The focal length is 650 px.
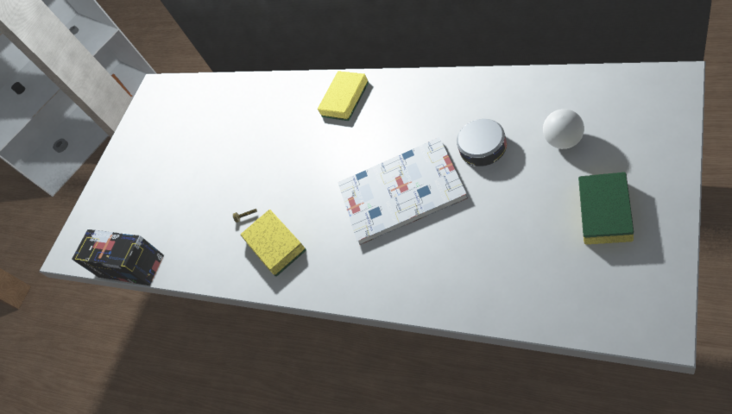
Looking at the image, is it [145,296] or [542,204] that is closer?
[542,204]

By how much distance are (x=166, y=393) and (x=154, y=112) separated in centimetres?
89.8

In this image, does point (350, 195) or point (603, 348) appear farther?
point (350, 195)

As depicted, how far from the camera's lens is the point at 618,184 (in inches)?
39.92

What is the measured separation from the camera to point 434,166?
1.164m

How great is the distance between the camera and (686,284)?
930 mm

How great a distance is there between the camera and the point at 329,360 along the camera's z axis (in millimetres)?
1840

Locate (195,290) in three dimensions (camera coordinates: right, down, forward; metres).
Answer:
(-0.316, 0.154, 1.208)

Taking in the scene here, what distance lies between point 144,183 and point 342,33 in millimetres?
588

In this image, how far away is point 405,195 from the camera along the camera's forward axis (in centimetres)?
115.0

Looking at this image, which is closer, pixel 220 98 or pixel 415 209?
pixel 415 209

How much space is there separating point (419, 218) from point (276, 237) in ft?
0.858

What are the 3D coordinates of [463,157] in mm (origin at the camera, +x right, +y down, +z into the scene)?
(172, -88, 1152)

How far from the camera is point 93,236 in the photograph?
1.251m

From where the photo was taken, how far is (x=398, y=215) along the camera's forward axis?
3.717 ft

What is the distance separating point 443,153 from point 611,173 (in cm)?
29.1

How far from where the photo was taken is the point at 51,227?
8.236 feet

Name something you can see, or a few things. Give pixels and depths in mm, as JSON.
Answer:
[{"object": "can", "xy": [482, 142], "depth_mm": 1132}, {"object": "sponge", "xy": [605, 209], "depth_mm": 999}, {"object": "box", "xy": [118, 256], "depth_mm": 1202}]
